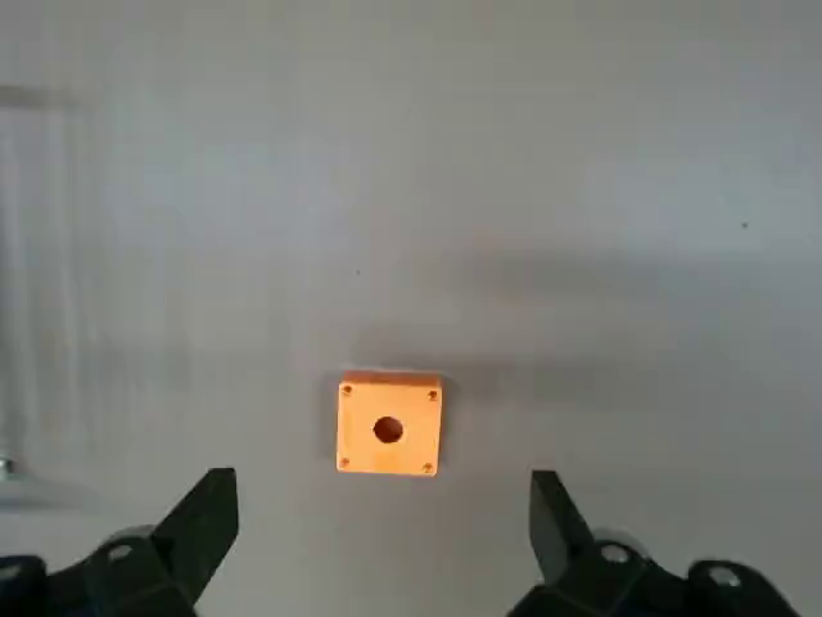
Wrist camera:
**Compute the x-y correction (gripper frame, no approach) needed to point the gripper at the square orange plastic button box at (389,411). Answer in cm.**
1.3 cm to the left, then 4.8 cm down

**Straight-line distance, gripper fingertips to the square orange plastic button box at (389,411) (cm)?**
21.8 cm

